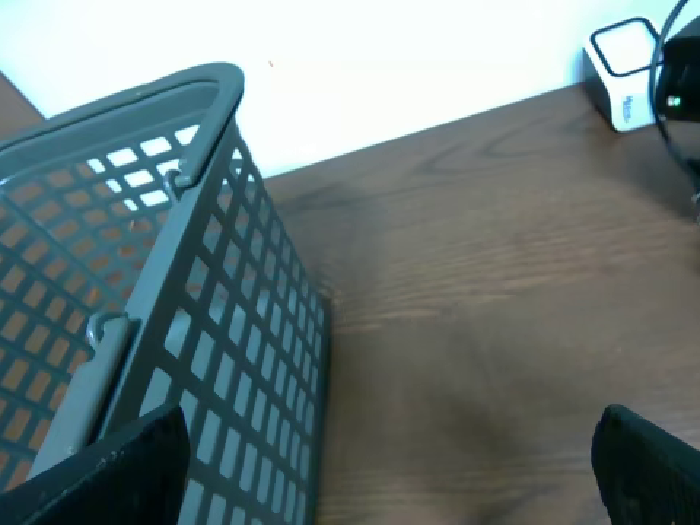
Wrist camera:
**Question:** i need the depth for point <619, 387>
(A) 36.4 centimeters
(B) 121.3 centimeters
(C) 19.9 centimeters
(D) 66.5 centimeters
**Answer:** (A)

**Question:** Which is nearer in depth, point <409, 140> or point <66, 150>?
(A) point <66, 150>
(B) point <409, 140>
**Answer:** (A)

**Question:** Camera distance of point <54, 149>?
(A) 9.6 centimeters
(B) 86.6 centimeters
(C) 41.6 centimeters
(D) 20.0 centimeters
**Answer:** (C)

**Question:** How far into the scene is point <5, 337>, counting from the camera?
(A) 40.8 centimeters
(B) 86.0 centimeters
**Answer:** (A)

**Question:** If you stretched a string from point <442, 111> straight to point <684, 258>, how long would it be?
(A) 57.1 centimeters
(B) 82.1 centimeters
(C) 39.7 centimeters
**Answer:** (C)

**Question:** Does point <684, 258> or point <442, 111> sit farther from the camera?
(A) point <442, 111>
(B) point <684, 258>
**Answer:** (A)

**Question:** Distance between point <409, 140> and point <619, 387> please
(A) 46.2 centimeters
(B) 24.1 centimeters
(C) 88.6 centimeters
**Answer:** (A)

